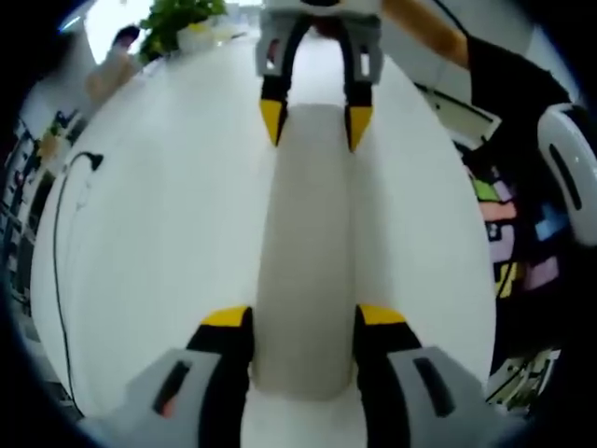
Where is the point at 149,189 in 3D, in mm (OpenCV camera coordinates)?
(-172, -36, 166)

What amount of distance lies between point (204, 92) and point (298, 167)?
0.276 meters

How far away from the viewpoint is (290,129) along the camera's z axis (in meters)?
0.155

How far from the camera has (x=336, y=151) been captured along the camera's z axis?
0.139 meters

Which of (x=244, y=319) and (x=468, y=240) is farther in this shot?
(x=468, y=240)

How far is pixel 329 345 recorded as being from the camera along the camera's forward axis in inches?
3.22

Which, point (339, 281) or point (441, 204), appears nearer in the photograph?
point (339, 281)

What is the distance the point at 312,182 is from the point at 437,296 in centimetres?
12.6

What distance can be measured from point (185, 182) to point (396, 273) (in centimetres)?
20.3

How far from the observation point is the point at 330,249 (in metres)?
0.104

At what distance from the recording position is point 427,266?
0.414 feet

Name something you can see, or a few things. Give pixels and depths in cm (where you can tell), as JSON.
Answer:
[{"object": "long white tabletop", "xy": [168, 242], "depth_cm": 14.0}, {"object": "green potted plant", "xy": [182, 18]}]

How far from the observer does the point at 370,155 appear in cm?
17.1

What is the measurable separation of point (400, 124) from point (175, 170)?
26.4 centimetres

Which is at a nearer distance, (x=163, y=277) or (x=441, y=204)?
(x=163, y=277)

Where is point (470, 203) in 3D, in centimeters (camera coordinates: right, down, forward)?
(17.4, -2.0, 14.9)

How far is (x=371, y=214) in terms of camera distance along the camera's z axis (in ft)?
0.478

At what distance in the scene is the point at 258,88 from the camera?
0.238 metres
